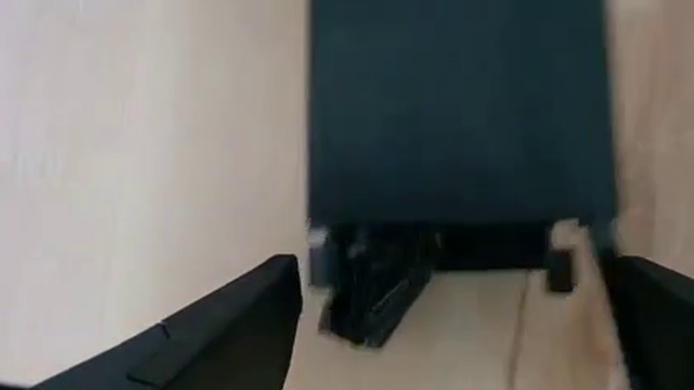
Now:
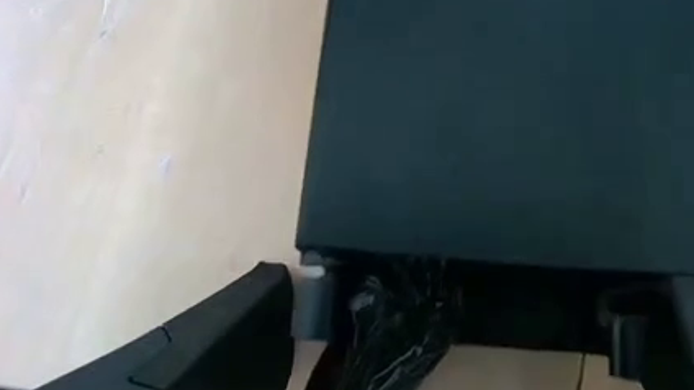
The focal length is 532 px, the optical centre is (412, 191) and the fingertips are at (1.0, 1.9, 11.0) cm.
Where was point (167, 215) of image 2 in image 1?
[173, 187]
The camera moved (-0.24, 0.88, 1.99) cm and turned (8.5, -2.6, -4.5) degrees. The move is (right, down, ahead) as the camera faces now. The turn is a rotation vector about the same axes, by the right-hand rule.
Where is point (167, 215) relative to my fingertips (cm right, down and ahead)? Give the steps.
Match in image 1: (173, 187)
Lens distortion: small
Without the rotation = (173, 187) rotated by (-8.5, 2.6, 4.5) degrees = (198, 248)
Shift in y = 248 - 215 = 33 px
Pixels from centre = 248 - 191 = 57 px
Depth = (focal length × move down - pixels from centre × move ahead) / shift = (532 × 0.88 - 57 × 1.99) / 33 = (468.16 - 113.43) / 33 = 354.73 / 33 = 10.7 cm
Right of the camera = (x - centre x) × depth / focal length = (167 - 412) × 10.7 / 532 = -4.9 cm
Down from the camera = (y - centre y) × depth / focal length = (215 - 191) × 10.7 / 532 = 0.5 cm
From the fingertips = (right, down, depth) - fingertips = (-4.9, 0.5, 10.7) - (1.0, 1.9, 11.0) = (-5.9, -1.4, -0.3) cm
Between the fingers? no
